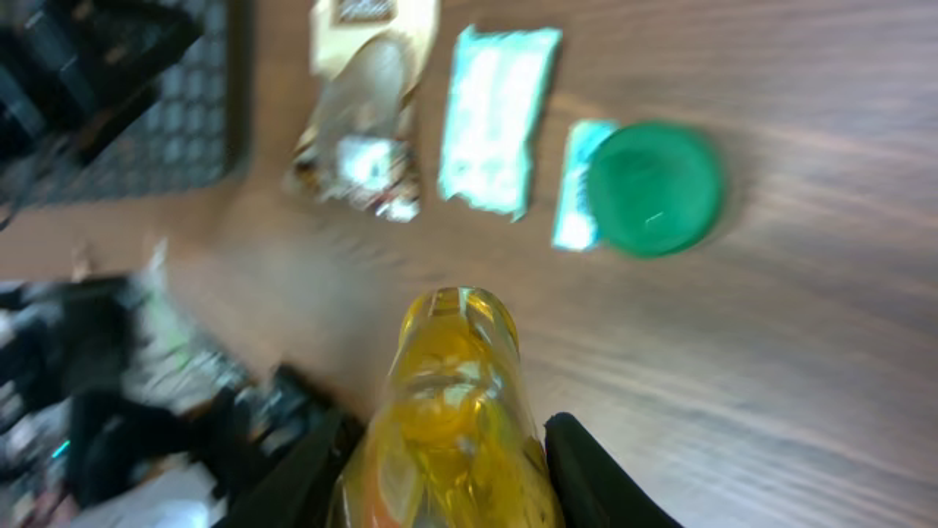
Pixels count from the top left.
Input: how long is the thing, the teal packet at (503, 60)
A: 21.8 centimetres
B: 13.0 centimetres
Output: B
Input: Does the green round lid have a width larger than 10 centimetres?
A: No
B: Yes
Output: A
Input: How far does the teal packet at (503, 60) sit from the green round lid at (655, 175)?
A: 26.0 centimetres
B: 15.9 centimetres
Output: B
